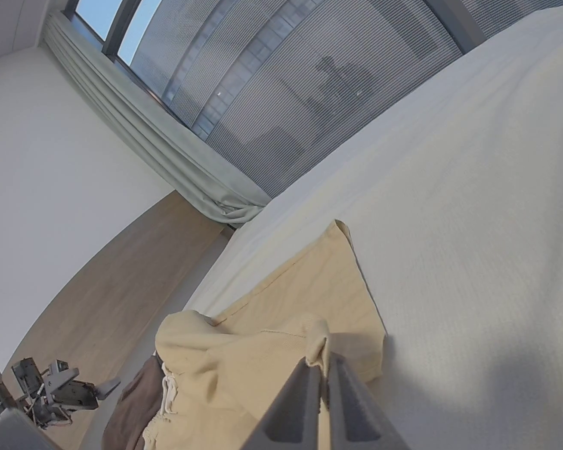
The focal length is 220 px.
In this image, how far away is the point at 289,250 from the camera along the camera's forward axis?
15.94 inches

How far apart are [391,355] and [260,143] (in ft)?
4.14

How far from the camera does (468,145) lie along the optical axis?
0.19m

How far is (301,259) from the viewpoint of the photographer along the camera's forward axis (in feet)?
1.06

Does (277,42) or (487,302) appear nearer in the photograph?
(487,302)

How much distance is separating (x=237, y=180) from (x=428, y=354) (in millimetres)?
1249

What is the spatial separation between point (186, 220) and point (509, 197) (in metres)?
1.35

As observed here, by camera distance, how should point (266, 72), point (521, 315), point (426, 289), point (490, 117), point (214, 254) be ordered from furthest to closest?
point (214, 254), point (266, 72), point (490, 117), point (426, 289), point (521, 315)

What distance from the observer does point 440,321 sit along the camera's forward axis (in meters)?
0.10

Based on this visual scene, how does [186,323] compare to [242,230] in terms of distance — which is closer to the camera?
[186,323]

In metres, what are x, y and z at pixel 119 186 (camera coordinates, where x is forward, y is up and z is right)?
(1.148, 0.219, -0.920)

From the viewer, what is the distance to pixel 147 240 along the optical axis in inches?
42.25

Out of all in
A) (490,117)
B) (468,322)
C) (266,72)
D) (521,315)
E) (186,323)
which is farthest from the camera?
(266,72)

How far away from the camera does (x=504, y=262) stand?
0.09 metres

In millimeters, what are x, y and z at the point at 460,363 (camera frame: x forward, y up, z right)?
(74, -67, 84)

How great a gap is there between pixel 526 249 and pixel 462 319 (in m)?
0.06

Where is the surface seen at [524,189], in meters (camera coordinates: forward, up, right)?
(0.099, 0.029, 0.166)

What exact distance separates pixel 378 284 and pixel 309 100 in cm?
109.5

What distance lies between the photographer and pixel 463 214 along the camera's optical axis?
0.451 feet

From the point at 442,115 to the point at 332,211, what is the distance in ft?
0.84

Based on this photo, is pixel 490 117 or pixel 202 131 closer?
pixel 490 117

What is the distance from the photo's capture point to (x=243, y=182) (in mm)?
1264

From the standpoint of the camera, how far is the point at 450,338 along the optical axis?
0.09 metres
